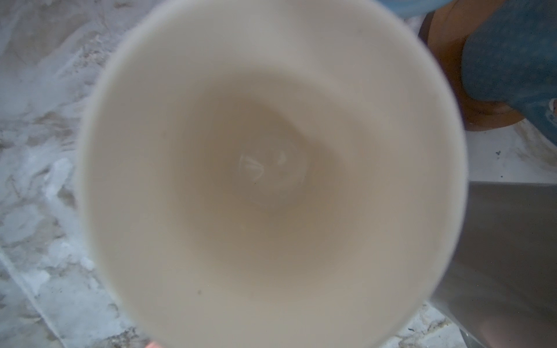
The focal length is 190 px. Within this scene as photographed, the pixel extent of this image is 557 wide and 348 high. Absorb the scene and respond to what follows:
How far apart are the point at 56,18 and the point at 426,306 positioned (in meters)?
0.349

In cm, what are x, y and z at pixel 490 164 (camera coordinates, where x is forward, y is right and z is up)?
(16.3, 18.1, 1.5)

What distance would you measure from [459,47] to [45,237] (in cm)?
33.4

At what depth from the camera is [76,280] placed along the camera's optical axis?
14.7cm

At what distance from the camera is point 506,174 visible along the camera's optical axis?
165mm

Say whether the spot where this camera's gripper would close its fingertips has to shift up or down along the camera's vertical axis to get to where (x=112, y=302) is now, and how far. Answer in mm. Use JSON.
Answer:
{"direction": "down", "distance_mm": 34}

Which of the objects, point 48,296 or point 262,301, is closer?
point 262,301

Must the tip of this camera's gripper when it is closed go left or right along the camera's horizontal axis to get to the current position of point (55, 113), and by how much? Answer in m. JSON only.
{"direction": "left", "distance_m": 0.154}

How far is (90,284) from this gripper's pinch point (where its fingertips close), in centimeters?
15.0

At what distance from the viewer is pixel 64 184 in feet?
0.465

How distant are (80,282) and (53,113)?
116 millimetres

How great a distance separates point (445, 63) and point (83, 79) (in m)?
0.263

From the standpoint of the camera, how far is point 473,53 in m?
0.135

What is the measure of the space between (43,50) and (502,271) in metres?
0.280

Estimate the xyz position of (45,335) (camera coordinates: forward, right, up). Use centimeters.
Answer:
(14.8, -17.4, -10.7)

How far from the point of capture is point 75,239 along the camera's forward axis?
0.145 m

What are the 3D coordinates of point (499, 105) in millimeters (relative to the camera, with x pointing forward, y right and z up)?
(149, 172, 56)

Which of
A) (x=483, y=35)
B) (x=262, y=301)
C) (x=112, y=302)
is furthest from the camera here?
(x=112, y=302)

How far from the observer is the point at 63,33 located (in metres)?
0.136

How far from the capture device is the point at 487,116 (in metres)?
0.152

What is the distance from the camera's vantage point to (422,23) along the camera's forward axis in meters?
0.151

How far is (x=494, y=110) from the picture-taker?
0.492 ft

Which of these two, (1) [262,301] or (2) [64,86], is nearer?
(1) [262,301]

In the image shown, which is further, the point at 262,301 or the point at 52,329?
the point at 52,329

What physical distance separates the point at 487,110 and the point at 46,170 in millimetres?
331

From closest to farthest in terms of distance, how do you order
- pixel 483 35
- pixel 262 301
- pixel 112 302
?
pixel 262 301, pixel 483 35, pixel 112 302

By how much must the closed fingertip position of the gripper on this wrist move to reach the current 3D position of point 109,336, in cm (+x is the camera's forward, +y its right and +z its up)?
(5.7, -12.8, -6.0)
